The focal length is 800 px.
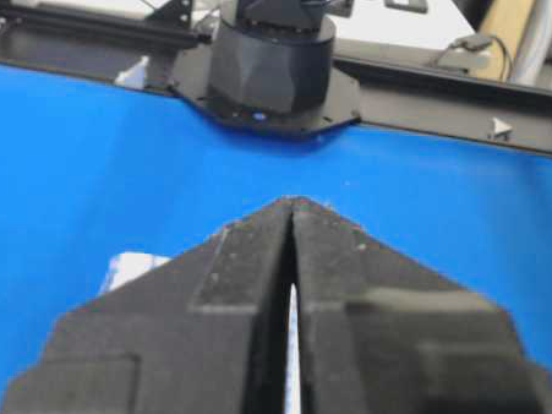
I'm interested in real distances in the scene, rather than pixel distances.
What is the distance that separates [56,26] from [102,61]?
0.347ft

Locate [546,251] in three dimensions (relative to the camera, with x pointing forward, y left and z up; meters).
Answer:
(0.682, -0.233, -0.039)

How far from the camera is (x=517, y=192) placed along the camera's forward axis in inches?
30.02

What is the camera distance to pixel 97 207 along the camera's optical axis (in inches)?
25.14

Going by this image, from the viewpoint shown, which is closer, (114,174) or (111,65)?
(114,174)

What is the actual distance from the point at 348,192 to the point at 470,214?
4.41 inches

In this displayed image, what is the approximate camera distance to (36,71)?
2.713ft

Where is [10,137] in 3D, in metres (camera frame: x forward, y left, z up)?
(0.708, 0.235, 0.061)

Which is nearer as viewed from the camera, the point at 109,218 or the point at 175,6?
the point at 109,218

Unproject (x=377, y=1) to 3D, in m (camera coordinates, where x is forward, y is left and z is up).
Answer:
(1.295, -0.167, 0.337)

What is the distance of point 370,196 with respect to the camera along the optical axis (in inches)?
28.12

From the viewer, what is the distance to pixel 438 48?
3.785 feet

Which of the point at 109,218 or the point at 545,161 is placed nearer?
the point at 109,218

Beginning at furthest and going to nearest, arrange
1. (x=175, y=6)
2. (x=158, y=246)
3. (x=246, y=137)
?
(x=175, y=6) > (x=246, y=137) > (x=158, y=246)

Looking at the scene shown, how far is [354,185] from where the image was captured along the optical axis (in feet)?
2.386

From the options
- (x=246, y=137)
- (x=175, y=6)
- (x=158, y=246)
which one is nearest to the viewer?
(x=158, y=246)

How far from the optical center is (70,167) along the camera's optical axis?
0.681 metres

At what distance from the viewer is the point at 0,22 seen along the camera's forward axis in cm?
93.7

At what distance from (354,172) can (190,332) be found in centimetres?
67.6

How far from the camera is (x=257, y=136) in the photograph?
779mm

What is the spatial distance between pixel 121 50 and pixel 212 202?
333mm

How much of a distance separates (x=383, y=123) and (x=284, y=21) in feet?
0.617

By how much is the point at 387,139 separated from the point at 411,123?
68mm
